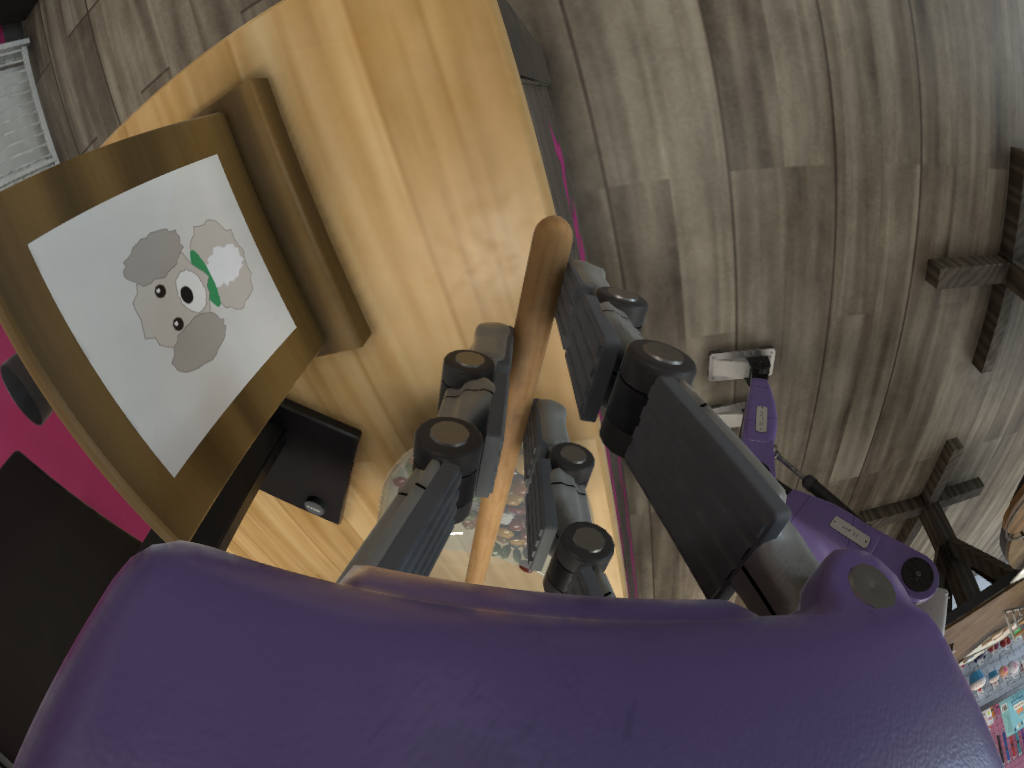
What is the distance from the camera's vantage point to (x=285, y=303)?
0.876 feet

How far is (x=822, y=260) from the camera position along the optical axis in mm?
998

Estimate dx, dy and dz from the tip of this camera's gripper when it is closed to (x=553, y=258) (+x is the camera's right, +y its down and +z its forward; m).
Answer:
(0.008, -0.037, -0.012)

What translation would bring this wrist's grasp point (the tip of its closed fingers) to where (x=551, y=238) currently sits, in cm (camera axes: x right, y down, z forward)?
(0.7, -4.2, -1.5)

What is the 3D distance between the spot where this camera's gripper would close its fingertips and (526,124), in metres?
0.166

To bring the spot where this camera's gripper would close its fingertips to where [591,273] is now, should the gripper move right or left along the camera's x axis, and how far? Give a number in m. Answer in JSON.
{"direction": "right", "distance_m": 0.019}

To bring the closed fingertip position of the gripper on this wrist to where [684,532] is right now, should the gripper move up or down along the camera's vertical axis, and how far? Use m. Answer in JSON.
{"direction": "down", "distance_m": 0.025}

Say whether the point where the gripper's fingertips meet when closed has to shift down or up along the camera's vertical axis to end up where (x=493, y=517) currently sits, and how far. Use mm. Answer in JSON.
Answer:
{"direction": "down", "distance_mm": 61}

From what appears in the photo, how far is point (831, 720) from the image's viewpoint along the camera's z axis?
0.023 m

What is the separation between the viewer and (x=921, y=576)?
0.534 m

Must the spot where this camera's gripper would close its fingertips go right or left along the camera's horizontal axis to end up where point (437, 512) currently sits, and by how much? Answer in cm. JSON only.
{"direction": "left", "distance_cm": 1.8}

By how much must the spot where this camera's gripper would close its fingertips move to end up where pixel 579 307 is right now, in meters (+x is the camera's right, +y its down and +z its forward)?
(0.012, -0.018, -0.034)

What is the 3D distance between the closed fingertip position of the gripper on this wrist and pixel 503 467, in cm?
5.0

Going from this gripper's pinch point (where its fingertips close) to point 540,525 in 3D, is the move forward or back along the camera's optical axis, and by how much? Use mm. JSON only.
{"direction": "back", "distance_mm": 29}

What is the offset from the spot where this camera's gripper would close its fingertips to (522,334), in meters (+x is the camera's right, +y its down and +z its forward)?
(-0.001, -0.015, 0.004)

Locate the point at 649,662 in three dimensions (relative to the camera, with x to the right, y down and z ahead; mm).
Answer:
(10, 20, 28)

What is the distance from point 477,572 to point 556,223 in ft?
0.579

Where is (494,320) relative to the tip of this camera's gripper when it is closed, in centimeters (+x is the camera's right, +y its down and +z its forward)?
(-1.7, -4.2, 15.9)
